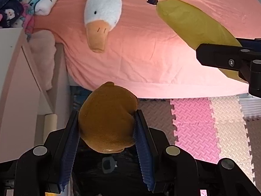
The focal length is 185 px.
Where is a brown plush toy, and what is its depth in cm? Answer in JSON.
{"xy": [107, 120], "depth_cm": 10.5}
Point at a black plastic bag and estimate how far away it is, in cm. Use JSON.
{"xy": [115, 187], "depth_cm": 73.9}
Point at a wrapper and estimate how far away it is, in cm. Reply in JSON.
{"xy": [193, 22], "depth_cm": 12.9}
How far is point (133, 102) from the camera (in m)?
0.113
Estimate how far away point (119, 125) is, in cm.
10.5
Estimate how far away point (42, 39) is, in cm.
59.7
